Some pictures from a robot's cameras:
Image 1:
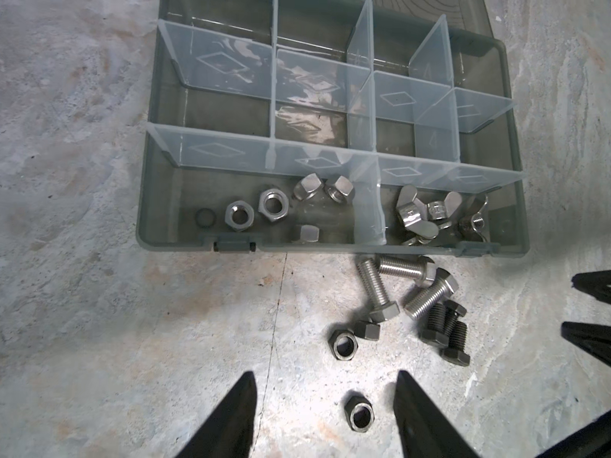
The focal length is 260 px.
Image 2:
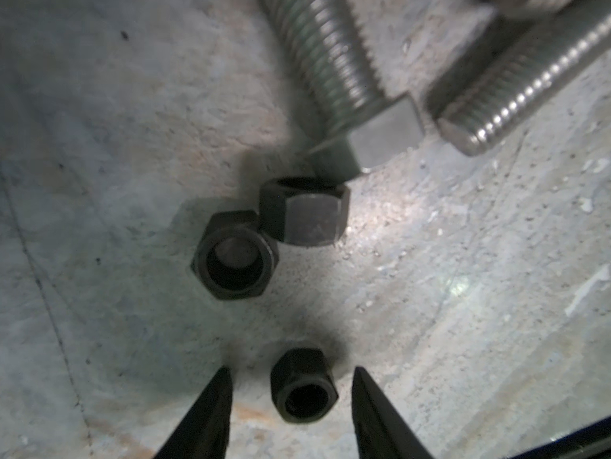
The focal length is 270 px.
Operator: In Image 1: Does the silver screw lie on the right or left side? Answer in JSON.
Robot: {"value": "right"}
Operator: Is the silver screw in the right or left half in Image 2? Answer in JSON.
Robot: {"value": "right"}
